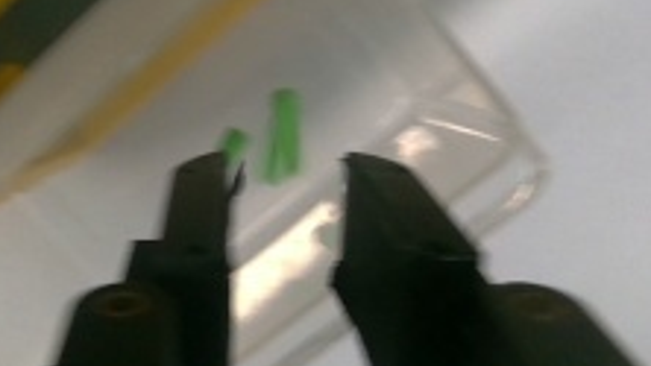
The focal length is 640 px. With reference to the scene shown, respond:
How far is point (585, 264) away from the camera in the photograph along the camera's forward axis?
1.099 ft

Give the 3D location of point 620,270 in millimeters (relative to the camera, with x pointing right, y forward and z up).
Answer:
(142, 336, -43)

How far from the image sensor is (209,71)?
307mm

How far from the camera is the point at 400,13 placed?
0.309 meters

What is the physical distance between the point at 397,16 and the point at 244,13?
0.072m

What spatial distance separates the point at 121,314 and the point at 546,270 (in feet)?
0.974

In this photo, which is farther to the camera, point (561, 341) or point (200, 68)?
point (200, 68)

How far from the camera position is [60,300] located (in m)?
0.320

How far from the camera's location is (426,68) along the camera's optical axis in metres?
0.313

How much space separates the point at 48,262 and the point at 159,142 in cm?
8.9

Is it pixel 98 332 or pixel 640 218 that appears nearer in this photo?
pixel 98 332

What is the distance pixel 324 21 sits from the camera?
1.008 ft

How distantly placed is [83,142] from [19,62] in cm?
9.6

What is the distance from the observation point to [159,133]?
1.017 feet

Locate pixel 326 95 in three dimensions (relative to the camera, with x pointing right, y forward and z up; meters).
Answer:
(-0.001, 0.313, 0.042)

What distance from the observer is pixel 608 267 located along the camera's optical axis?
1.101ft

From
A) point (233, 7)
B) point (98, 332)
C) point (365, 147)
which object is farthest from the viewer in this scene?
point (365, 147)

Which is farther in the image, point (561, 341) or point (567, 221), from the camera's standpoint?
point (567, 221)

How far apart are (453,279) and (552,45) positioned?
0.261 metres

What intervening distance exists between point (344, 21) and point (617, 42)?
125mm

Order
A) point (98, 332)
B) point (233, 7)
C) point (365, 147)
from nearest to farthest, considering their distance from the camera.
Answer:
point (98, 332) → point (233, 7) → point (365, 147)

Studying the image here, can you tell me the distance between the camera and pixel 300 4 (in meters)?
0.305

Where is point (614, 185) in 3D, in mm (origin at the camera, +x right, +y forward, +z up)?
(135, 329, -2)
